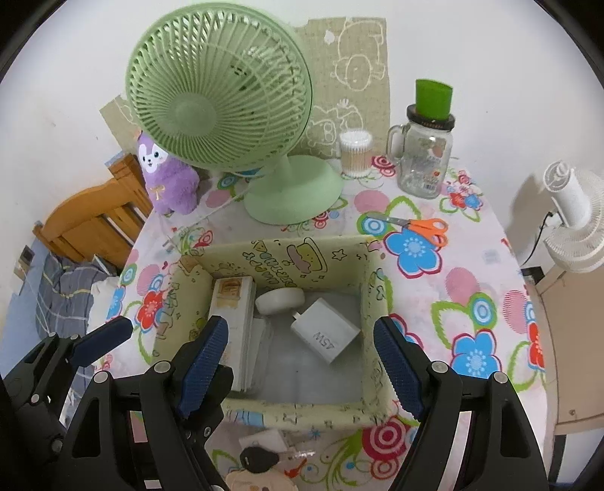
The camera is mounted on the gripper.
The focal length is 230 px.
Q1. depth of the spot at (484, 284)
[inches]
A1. About 9.3 in from the camera.

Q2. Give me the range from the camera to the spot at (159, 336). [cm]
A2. It's roughly 17.6 cm from the lens.

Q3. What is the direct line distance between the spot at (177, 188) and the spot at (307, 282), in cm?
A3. Approximately 31.7 cm.

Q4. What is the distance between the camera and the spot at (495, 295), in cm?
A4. I'd estimate 22.3 cm.

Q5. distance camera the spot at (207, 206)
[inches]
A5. It's 16.8 in away.

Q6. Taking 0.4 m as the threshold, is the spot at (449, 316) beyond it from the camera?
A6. No

